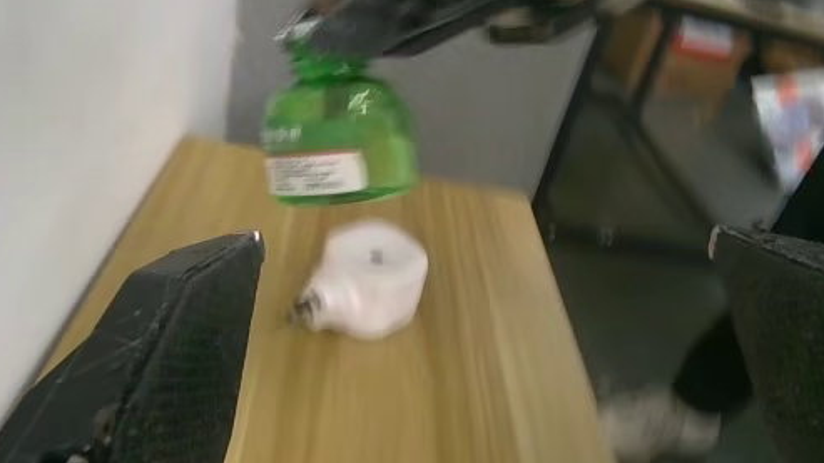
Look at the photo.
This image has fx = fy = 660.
[request] Measured side to side, is the green liquid bottle larger than 6 centimetres? Answer yes or no.
[reply] no
[request] Find the depth of the green liquid bottle. (in centimeters)
[reply] 19.9 centimetres
